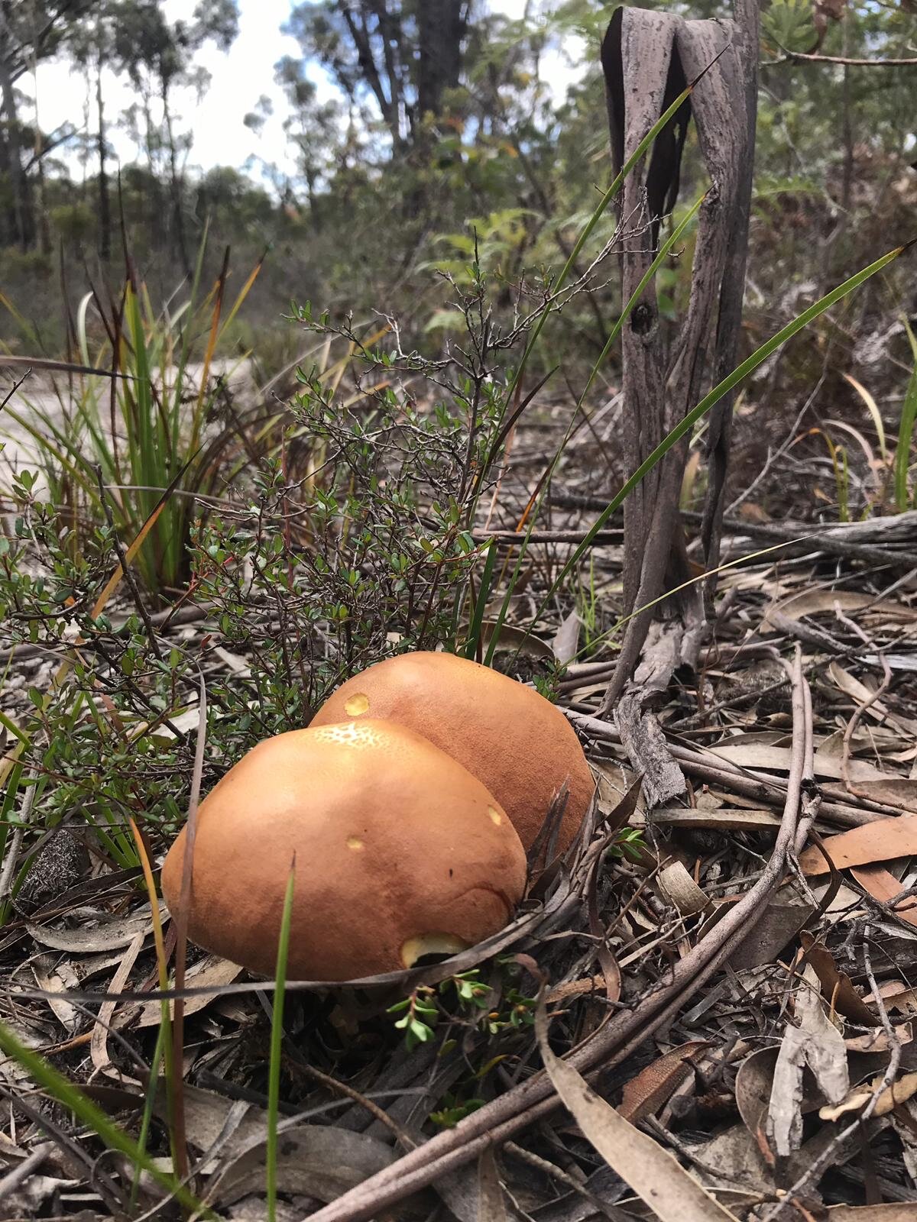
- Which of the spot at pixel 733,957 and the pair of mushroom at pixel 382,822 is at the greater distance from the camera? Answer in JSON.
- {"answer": "spot at pixel 733,957"}
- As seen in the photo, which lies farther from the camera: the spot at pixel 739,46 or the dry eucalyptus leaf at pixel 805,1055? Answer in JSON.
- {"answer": "spot at pixel 739,46"}
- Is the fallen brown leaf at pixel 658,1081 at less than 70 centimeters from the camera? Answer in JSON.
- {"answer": true}
